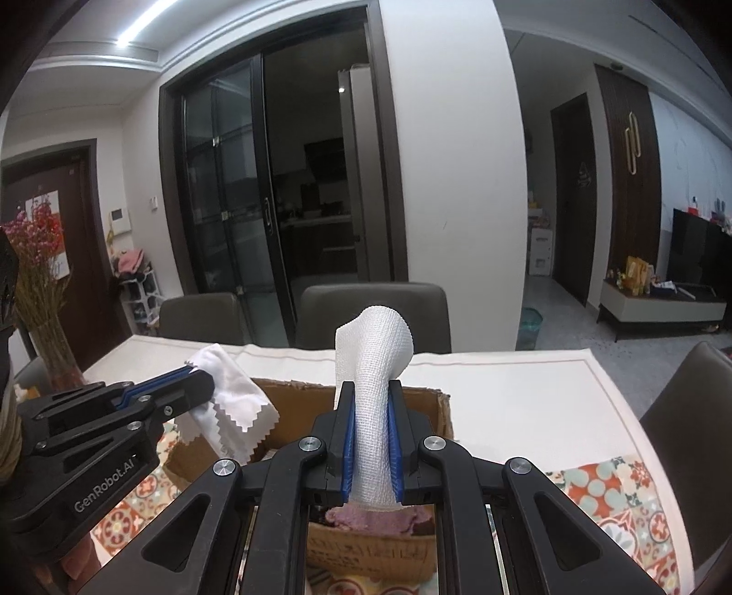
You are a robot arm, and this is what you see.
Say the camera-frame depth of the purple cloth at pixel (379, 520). Its depth is about 22.5 centimeters.
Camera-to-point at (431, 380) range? It's roughly 49.6 centimeters from the lens.
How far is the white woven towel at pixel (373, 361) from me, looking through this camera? 11.4 centimeters.
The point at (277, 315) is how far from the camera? I'd estimate 179.5 centimeters.
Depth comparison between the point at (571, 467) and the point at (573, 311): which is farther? The point at (573, 311) is farther.
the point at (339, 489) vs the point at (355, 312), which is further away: The point at (355, 312) lies farther out.
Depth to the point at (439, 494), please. It's about 6.3 centimeters away.
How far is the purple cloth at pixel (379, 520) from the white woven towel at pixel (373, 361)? Looks like 21.5 centimeters.
